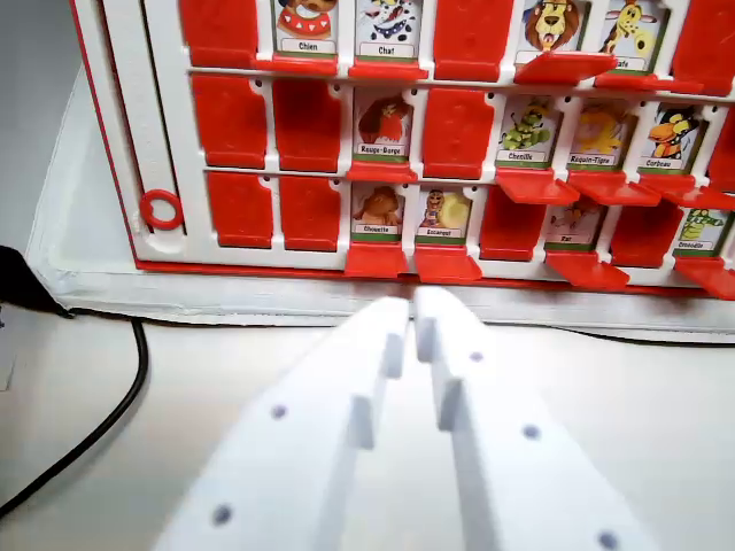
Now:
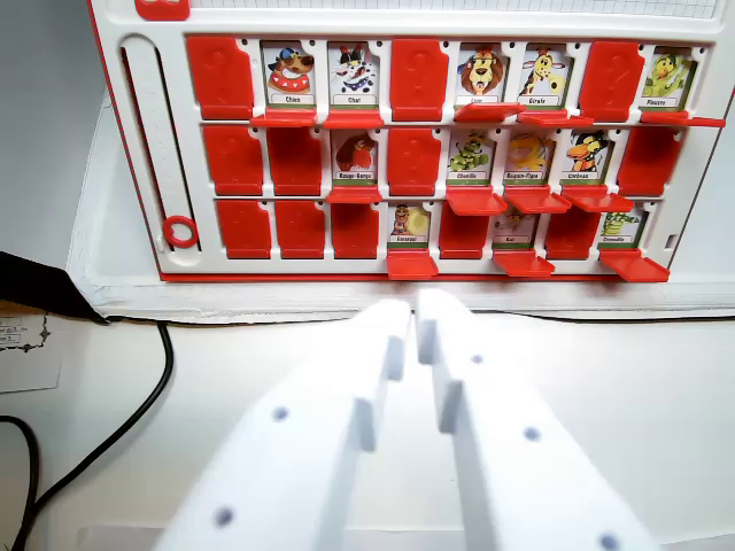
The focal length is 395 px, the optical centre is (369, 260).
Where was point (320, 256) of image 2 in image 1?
[333, 248]
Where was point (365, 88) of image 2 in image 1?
[402, 36]
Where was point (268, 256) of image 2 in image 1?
[268, 245]
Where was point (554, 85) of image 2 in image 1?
[641, 44]
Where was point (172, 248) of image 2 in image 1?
[151, 230]
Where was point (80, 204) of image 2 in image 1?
[51, 174]
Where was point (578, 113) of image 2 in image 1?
[670, 80]
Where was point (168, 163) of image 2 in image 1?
[148, 122]
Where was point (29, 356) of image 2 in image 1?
out of view
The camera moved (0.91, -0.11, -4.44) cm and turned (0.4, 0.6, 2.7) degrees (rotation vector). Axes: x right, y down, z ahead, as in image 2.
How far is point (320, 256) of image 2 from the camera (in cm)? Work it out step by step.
Same point in image 1: (333, 248)
Lens distortion: small
Corrected for the turn = (333, 248) rotated by (-0.4, -0.6, -2.7) degrees = (328, 253)
Shift in x = 328 - 320 = 8 px, too small to triangulate
Depth ≈ 24.1 cm
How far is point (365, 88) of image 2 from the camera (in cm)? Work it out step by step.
Same point in image 1: (402, 36)
Lens distortion: small
Corrected for the turn = (402, 36) rotated by (-0.4, -0.6, -2.7) degrees = (387, 39)
Shift in y = 39 - 88 = -49 px
Pixels from centre = 39 - 260 = -221 px
Depth = (focal length · move down - pixels from centre · move ahead) / shift = (395 · (-0.11) - (-221) · (-4.44)) / (-49) = (-43.45 - 981.24) / (-49) = -1024.69 / (-49) = 20.9 cm
